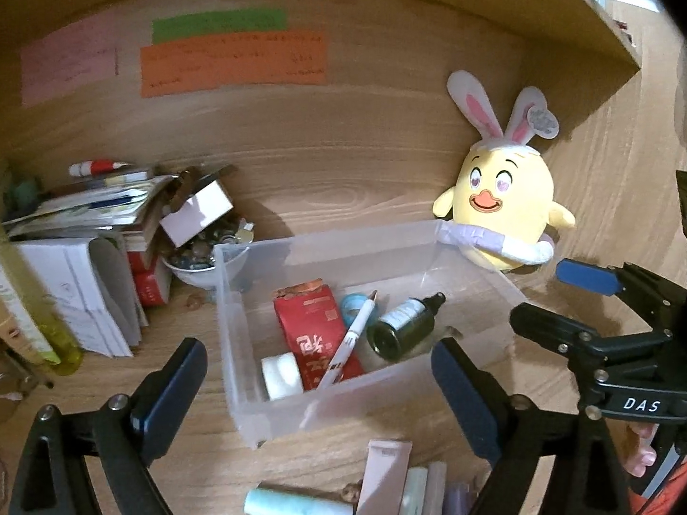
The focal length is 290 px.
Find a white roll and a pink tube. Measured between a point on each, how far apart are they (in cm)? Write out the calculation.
White roll: at (279, 374), depth ≈ 19.5 cm
Pink tube: at (382, 500), depth ≈ 14.6 cm
Gap across the image ≈ 10.9 cm
Depth gap = 19.5 - 14.6 = 4.9 cm
Distance = √(gap across the image² + depth gap²) = √(10.9² + 4.9²) = 12.0 cm
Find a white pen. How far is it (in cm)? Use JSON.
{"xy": [351, 338], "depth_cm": 24.1}
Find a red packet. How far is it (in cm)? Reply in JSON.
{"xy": [315, 334], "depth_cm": 25.5}
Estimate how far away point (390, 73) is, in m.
0.298
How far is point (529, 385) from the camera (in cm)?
22.2
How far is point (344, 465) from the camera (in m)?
0.178
